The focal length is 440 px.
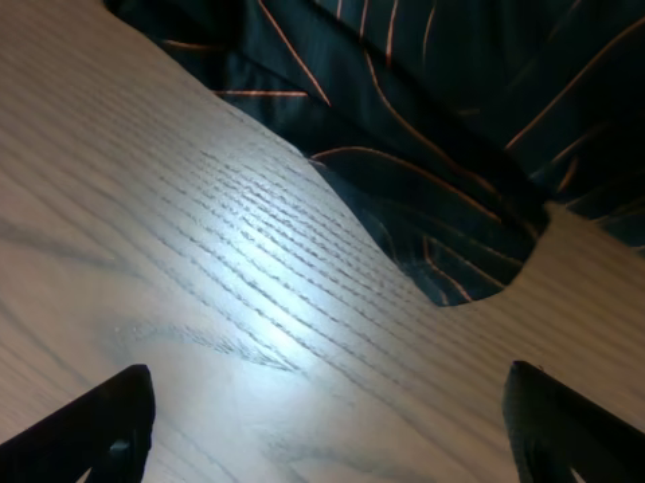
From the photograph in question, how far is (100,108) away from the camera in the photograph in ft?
0.56

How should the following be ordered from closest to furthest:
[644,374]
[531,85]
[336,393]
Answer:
[531,85] → [644,374] → [336,393]

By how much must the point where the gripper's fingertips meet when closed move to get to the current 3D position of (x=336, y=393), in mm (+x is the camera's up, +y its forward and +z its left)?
(-30, 91, -6)

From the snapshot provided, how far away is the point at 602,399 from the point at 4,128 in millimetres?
262

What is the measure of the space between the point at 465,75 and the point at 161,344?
0.549 ft

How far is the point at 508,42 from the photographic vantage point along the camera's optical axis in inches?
5.08

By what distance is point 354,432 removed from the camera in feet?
0.62

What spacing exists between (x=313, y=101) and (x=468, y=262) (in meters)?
0.08

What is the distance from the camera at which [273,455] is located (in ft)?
0.67

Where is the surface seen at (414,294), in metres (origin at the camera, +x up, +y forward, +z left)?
(-0.020, 0.164, -0.035)

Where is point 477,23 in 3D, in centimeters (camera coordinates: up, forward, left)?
(6.5, 12.9, -4.7)

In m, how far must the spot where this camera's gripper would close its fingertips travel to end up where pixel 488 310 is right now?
0.09

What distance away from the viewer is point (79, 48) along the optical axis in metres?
0.17

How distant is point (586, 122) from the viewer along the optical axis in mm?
131

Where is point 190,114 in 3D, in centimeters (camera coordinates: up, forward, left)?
(4.7, 16.3, 4.9)

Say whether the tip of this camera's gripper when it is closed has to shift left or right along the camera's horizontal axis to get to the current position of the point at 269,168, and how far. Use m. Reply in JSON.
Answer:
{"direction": "left", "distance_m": 0.020}

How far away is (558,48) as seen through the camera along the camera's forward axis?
0.415ft

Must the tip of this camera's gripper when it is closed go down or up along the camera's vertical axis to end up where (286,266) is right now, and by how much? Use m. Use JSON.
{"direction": "up", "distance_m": 0.025}

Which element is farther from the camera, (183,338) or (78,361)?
(78,361)

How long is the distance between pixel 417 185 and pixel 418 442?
0.359 ft

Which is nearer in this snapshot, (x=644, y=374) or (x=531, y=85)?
(x=531, y=85)

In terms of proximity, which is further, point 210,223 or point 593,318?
point 210,223

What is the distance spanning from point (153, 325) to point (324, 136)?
4.60 inches

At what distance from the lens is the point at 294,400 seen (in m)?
0.19

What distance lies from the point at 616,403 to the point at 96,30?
0.24 m

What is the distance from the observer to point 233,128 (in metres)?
0.16

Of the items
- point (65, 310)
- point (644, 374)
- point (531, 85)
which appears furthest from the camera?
point (65, 310)
